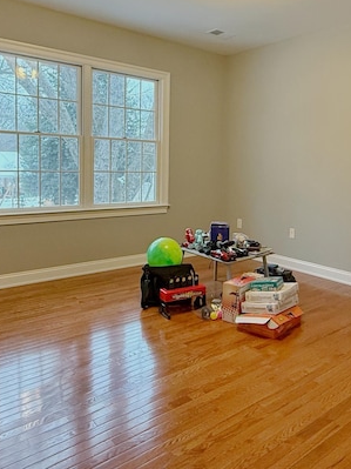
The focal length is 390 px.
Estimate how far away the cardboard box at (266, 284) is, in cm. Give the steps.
Edge pixels: (249, 284), (284, 282)
True size ≈ 27.2 cm
Size in pixels = √((284 − 249)² + (284 − 282)²) = 35 px
Distance = focal length × true size ÷ size in pixels = 390 × 27.2 ÷ 35 = 303.1 cm
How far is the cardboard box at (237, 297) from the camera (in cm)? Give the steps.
Edge pixels: (248, 272), (223, 320)
True size ≈ 42.1 cm
Size in pixels = √((248 − 223)² + (320 − 272)²) = 54 px
Distance = focal length × true size ÷ size in pixels = 390 × 42.1 ÷ 54 = 304.1 cm
